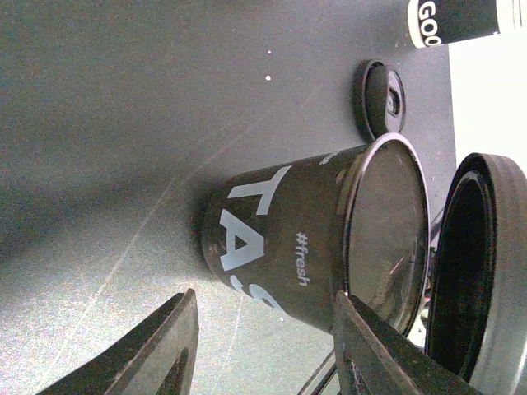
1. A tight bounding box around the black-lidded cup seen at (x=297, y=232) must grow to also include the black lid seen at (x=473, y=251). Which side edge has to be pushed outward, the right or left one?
right
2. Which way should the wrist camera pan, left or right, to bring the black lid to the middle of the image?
right
